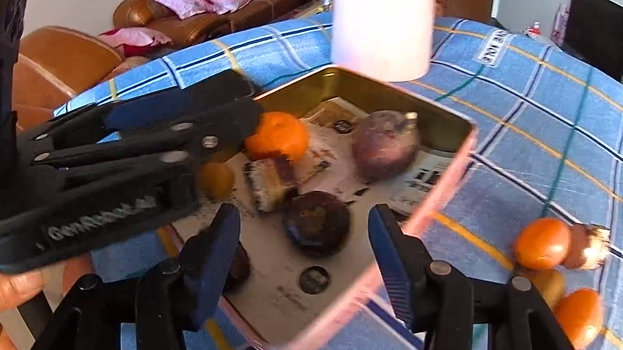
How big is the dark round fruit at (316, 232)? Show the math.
True size ≈ 3.8 cm
Edge pixels: (316, 191), (316, 258)
Size in pixels = 258 - 191 = 67 px
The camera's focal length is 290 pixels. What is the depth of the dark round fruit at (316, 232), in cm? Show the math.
Distance = focal length * true size / size in pixels = 290 * 3.8 / 67 = 16.4 cm
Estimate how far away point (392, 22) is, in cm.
30.4
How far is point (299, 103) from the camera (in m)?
0.263
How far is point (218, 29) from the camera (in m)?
1.971
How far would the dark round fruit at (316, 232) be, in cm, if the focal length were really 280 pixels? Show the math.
Distance = focal length * true size / size in pixels = 280 * 3.8 / 67 = 15.9 cm
